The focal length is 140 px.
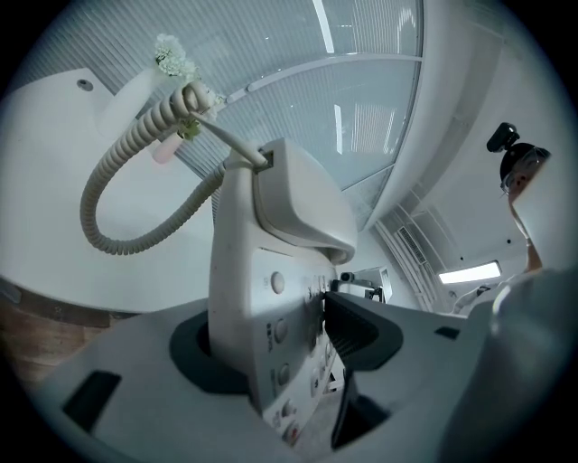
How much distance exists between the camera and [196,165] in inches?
22.12

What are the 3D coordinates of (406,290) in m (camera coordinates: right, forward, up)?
(3.298, 2.950, -1.700)

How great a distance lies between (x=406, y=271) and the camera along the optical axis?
274.4 centimetres

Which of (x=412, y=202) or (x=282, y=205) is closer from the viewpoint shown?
(x=282, y=205)

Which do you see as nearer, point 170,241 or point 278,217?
point 278,217

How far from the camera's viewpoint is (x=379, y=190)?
1.727 metres

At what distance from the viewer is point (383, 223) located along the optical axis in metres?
3.152

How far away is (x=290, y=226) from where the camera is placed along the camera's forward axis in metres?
0.072

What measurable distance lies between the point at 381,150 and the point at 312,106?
0.877 metres

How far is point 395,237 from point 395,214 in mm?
603

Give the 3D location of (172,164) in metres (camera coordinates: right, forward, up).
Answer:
(-0.449, 0.398, 0.256)

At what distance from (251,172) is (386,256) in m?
4.294

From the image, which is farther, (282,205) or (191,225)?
(191,225)

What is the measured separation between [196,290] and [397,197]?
131.20 inches

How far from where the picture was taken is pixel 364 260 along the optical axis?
3327mm

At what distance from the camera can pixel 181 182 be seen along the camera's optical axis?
423 mm

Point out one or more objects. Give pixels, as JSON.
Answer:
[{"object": "telephone", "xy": [270, 299]}]

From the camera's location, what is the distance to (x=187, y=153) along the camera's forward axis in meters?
0.491
